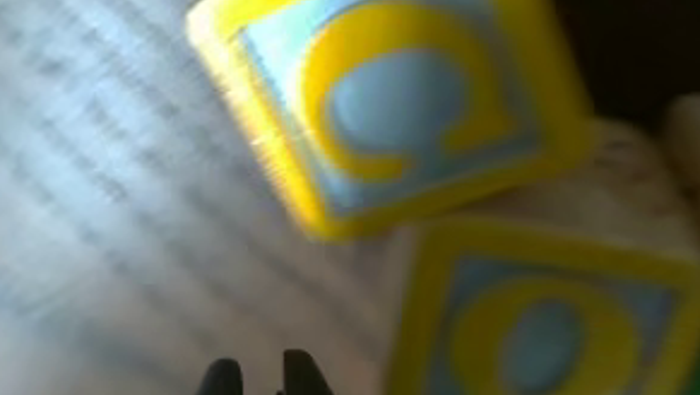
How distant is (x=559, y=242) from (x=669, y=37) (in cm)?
3.7

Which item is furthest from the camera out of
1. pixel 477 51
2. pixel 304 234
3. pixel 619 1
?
pixel 304 234

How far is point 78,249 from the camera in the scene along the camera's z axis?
12.5cm

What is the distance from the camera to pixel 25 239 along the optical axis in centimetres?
12.5

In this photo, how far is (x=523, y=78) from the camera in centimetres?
7.3

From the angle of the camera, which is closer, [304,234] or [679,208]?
[679,208]

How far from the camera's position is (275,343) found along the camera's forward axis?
0.132 m

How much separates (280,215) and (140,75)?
0.030 meters

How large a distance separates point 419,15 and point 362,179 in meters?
0.018

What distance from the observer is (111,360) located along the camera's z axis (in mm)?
137

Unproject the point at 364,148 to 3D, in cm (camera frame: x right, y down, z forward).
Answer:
(0.1, -0.5, 7.7)

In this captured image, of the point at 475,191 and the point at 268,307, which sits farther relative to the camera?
the point at 268,307

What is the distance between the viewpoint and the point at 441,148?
77mm

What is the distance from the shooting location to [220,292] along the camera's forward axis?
12.7 cm

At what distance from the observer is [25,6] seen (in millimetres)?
104

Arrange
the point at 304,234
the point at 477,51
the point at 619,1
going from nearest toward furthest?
the point at 477,51
the point at 619,1
the point at 304,234

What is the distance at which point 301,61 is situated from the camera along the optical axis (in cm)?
7.3

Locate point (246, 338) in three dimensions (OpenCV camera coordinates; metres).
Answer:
(-0.018, 0.023, 0.132)

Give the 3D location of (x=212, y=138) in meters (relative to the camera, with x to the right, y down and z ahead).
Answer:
(-0.020, -0.009, 0.113)

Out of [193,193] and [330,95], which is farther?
[193,193]

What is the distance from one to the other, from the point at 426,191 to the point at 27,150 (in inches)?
2.71
